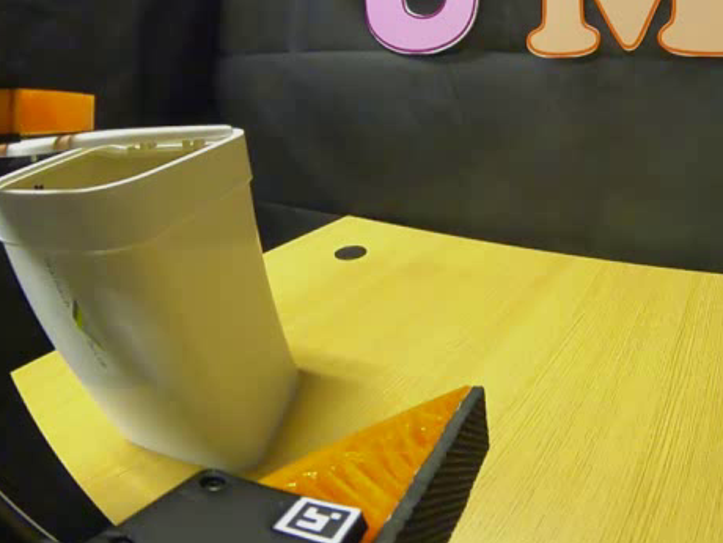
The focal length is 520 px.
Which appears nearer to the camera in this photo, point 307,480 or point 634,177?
point 307,480

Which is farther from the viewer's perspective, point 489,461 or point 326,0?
point 326,0

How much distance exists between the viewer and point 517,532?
314mm

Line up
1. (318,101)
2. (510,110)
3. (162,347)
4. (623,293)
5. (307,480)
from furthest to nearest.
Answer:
1. (318,101)
2. (510,110)
3. (623,293)
4. (162,347)
5. (307,480)

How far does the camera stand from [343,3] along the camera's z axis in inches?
33.52

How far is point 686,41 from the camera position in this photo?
0.52 metres

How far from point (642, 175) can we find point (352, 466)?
696 mm

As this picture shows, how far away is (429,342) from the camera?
576mm

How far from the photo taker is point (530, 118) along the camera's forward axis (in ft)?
2.38

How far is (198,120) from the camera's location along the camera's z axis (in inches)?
45.69

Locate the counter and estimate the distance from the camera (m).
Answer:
(626, 381), 0.440 m

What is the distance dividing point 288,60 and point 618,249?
75.6 cm

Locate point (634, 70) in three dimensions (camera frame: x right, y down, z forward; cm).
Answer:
(35.8, -31.9, 59.0)

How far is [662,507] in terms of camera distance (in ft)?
0.97

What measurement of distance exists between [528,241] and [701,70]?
41.7 cm

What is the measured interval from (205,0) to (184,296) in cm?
101.0

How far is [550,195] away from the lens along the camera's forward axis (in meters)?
0.76

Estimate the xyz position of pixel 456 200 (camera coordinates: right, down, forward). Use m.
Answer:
(0.164, -0.140, 0.880)

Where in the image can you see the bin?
(148, 295)
